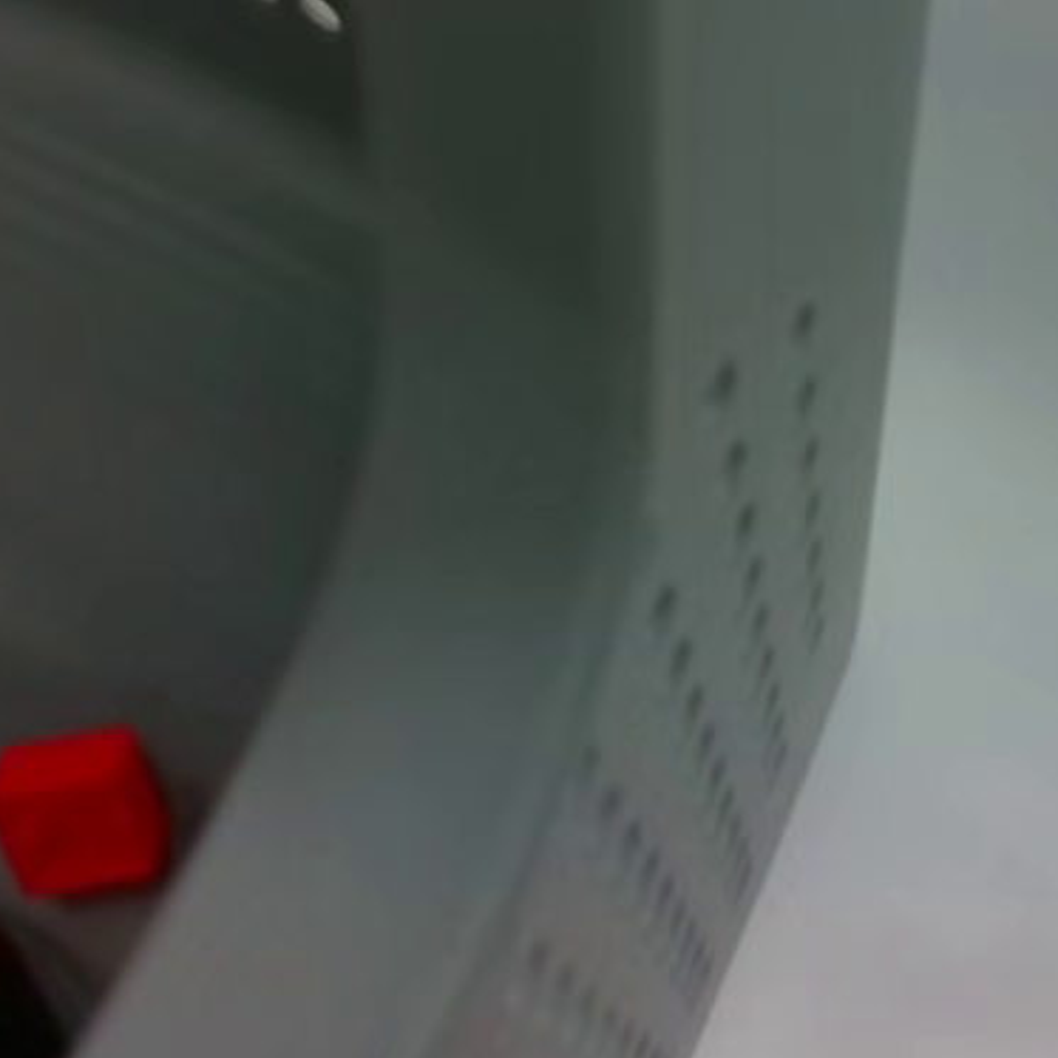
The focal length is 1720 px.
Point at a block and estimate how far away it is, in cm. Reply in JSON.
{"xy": [78, 806], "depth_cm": 19.6}
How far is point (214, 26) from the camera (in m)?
0.234
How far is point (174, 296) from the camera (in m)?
0.240
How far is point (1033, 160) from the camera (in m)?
0.246
